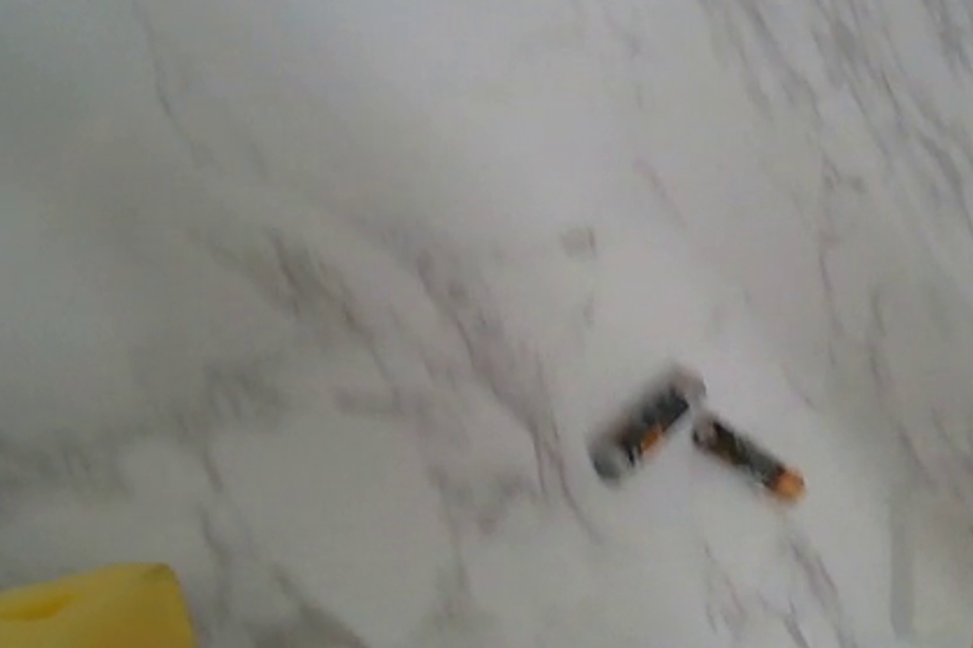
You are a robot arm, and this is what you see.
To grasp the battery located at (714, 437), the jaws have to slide right.
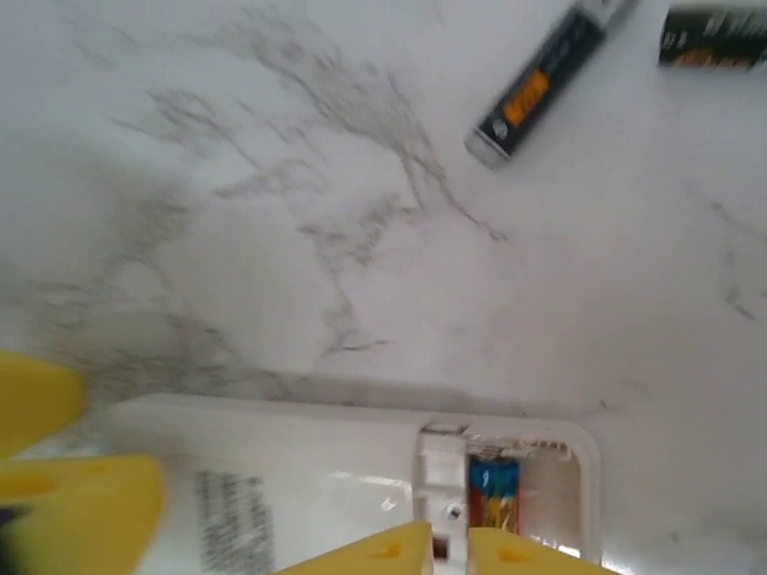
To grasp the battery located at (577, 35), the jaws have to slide right.
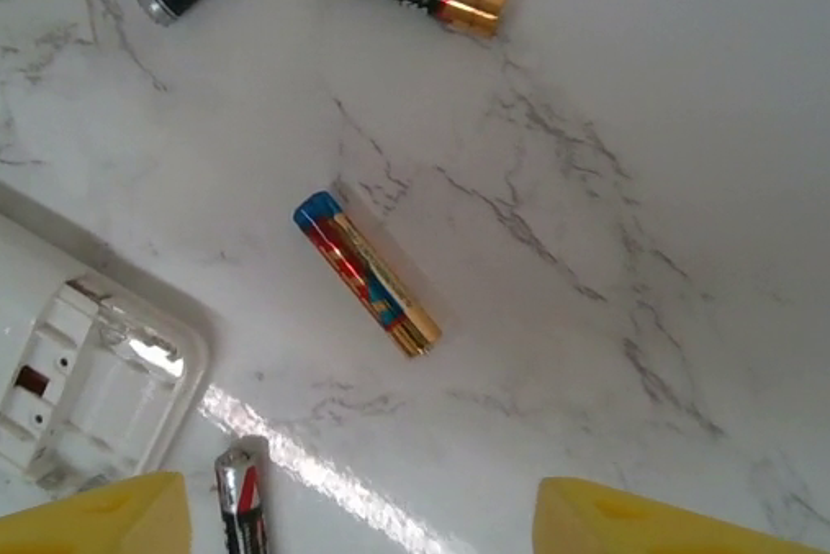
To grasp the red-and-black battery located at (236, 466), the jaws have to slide left.
